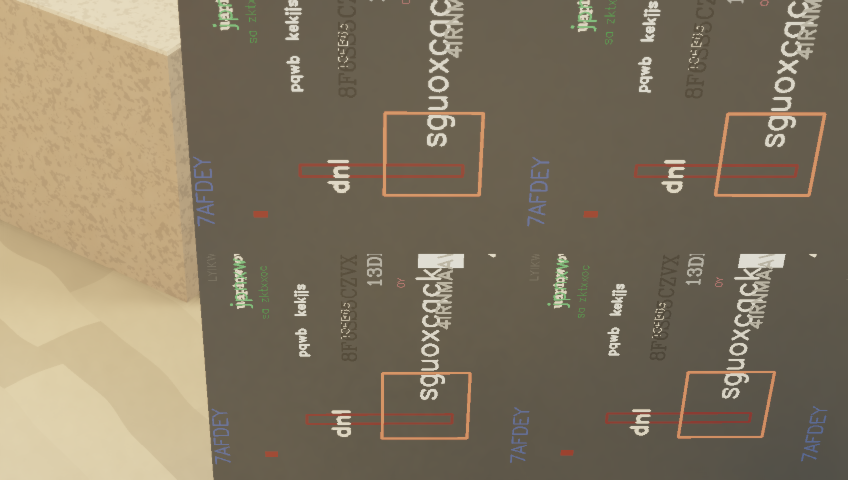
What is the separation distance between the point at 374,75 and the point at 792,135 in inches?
3.08

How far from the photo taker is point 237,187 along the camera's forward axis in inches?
12.29

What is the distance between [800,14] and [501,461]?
118 mm

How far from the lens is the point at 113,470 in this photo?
1.482 ft

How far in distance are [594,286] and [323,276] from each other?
2.09 inches

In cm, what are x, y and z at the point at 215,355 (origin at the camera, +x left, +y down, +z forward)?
(4.2, 2.3, 33.7)

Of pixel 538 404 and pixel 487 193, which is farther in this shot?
pixel 538 404

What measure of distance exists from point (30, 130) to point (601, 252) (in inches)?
9.52

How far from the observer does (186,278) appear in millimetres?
503

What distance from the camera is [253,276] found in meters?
0.33

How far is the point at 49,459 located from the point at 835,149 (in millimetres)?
241

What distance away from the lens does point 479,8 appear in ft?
0.95

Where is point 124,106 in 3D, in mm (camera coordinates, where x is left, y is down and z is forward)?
(85, -38, 477)

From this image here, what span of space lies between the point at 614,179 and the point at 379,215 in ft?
0.15

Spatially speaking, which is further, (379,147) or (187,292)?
(187,292)

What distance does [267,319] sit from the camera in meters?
0.33

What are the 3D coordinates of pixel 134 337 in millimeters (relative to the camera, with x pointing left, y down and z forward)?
(86, 29, 496)

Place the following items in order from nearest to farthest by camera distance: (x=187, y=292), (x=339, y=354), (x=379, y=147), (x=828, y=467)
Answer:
(x=379, y=147) < (x=339, y=354) < (x=828, y=467) < (x=187, y=292)

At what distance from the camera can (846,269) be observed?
328mm

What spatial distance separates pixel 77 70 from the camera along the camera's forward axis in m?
0.48

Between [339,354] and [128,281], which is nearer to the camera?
[339,354]

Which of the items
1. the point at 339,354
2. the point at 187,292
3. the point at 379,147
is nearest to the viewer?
the point at 379,147

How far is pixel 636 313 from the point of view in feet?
1.09
